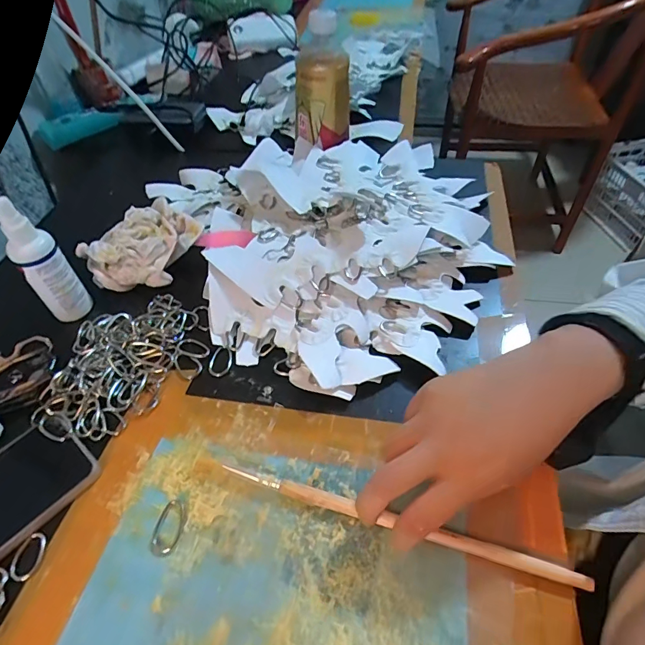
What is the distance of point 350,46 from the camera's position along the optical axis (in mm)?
748

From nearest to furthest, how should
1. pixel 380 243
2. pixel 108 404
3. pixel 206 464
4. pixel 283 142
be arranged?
1. pixel 206 464
2. pixel 108 404
3. pixel 380 243
4. pixel 283 142

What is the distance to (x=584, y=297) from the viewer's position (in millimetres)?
1352

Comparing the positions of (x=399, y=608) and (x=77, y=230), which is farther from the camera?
(x=77, y=230)

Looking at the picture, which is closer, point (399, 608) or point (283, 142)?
point (399, 608)

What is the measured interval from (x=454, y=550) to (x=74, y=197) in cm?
76.9

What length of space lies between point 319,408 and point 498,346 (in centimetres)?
17.6

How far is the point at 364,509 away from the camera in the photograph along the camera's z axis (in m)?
0.266

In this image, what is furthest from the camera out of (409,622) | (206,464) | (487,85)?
(487,85)

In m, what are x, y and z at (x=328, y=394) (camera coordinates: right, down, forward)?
(0.005, 0.061, 0.358)

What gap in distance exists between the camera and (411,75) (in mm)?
755

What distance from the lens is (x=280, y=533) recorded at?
0.957ft

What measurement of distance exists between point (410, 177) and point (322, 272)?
196 millimetres

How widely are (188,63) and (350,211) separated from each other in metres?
0.516

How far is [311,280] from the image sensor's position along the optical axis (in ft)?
1.332

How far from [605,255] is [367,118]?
109.4cm

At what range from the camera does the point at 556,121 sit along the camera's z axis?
108.4 centimetres

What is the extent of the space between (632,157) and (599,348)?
1.535 meters

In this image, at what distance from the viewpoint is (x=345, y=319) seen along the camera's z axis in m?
0.394

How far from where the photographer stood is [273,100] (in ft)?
2.352

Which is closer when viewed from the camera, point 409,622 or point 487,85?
point 409,622

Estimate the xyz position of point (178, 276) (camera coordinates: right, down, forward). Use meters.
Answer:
(-0.157, -0.050, 0.463)

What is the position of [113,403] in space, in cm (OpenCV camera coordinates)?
(-18.1, 7.0, 36.4)
